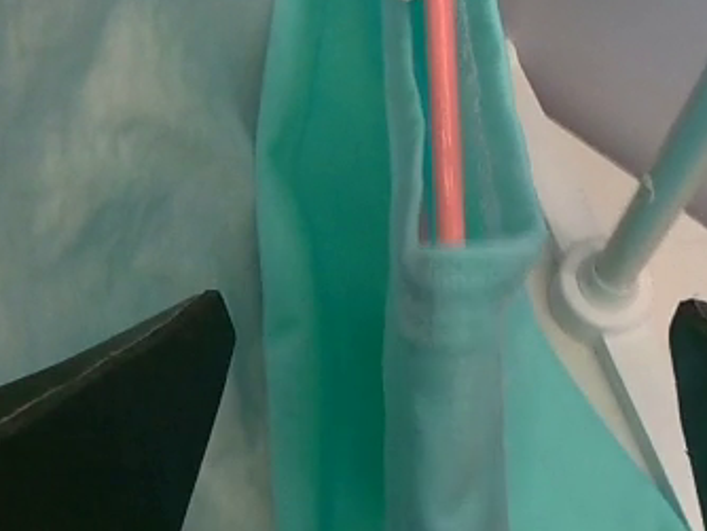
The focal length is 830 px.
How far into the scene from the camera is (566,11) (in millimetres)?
486

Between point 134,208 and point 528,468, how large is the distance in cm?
26.4

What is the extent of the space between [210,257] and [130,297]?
4.2 cm

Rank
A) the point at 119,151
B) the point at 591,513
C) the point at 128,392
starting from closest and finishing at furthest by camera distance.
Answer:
the point at 128,392
the point at 119,151
the point at 591,513

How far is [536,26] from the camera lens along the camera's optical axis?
51.2 centimetres

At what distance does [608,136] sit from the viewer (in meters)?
0.533

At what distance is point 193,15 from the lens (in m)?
0.280

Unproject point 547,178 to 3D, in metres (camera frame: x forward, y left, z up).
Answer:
(0.500, -0.119, 0.053)

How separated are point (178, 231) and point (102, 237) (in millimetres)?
40

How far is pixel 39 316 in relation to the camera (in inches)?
9.00

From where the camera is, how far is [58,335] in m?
0.240

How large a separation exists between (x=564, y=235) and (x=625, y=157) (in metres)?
0.095

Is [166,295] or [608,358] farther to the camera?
[608,358]

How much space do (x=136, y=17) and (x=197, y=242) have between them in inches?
3.30

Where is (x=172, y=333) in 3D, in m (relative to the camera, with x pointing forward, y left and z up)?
(0.130, 0.027, -0.010)

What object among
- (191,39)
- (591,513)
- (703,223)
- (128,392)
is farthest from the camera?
(703,223)

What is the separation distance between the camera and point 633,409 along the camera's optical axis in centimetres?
43.9

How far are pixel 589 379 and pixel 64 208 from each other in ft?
1.046

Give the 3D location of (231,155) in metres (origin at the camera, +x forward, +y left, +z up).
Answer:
(0.315, 0.044, 0.041)

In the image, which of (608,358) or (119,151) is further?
(608,358)

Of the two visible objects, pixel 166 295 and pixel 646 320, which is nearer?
pixel 166 295

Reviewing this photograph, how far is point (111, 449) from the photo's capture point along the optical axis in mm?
110

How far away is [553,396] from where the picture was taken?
0.455 m
